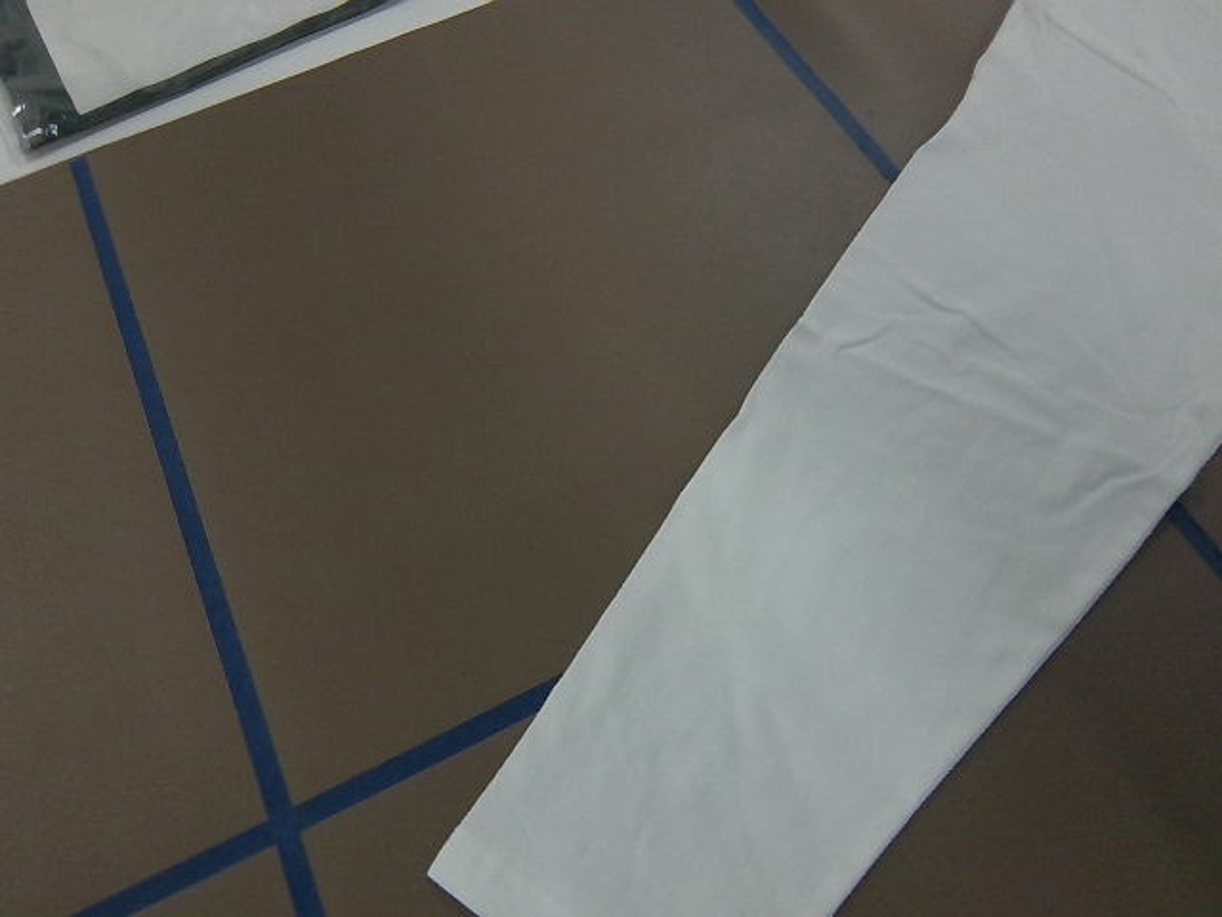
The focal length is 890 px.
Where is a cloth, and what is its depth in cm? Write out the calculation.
Pixel: (986, 409)
Edge pixels: (751, 392), (1080, 618)
Size in pixels = √((1080 - 751)² + (618 - 392)²) = 399 px
True size ≈ 17.4 cm
Depth = focal length × true size / size in pixels = 890 × 17.4 / 399 = 38.8 cm
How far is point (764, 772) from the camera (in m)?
0.354
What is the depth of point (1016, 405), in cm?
42.1
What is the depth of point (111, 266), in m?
0.471
